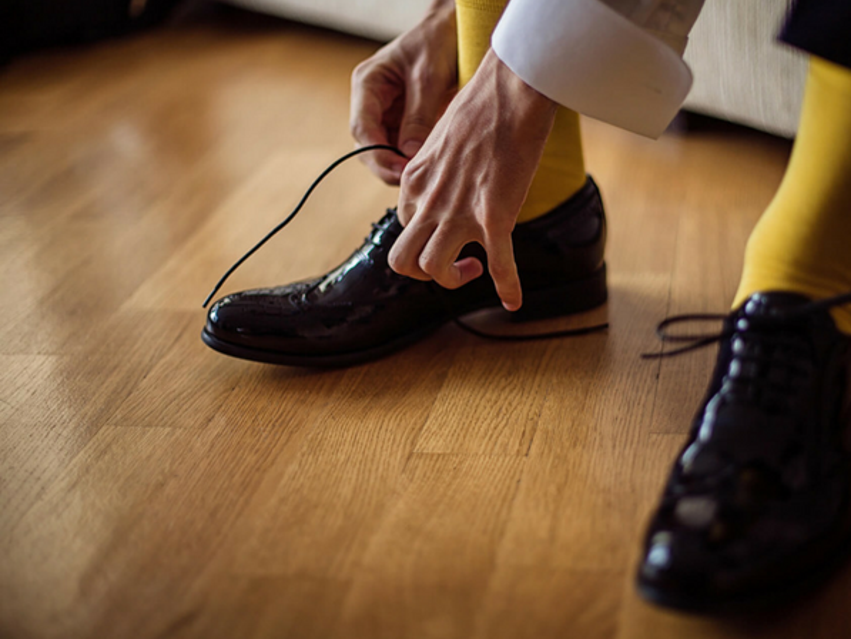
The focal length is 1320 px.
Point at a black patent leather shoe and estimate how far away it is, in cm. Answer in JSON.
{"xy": [409, 304], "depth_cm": 91.1}
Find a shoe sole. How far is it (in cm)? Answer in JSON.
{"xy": [529, 313], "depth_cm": 94.4}
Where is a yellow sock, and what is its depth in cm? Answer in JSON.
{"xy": [846, 188], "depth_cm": 73.4}
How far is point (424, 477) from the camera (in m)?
0.793
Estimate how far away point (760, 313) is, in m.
0.747
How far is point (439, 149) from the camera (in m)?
0.799
